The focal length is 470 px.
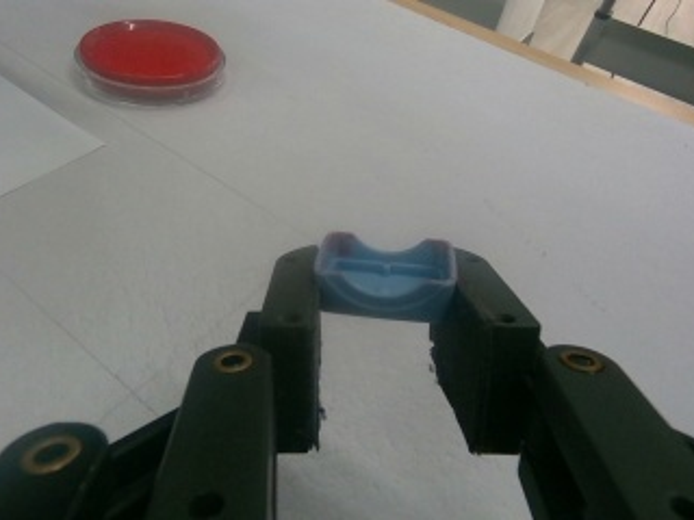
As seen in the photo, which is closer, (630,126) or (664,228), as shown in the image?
(664,228)

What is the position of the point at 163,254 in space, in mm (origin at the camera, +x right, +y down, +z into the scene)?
(-71, -2, 180)

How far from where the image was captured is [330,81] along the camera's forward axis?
30.2cm

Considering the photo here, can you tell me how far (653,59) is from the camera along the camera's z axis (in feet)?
4.489

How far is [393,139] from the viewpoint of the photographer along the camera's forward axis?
0.266 m

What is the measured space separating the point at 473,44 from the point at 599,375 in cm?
38.1

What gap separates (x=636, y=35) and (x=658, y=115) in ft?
4.223

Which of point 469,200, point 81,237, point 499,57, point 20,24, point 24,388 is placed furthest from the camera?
point 499,57

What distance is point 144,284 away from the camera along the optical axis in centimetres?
16.9

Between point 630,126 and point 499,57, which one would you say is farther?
point 499,57

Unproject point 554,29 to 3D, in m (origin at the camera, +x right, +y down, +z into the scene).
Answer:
(1.042, -1.165, 2.387)

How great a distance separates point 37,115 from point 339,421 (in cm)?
20.4

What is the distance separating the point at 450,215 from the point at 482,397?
0.534ft

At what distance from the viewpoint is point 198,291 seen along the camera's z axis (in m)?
0.171

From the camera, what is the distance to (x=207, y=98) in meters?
0.262

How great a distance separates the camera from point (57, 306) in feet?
0.512

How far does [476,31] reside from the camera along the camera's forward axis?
0.468m

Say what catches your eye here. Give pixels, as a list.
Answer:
- small blue cap [387, 280]
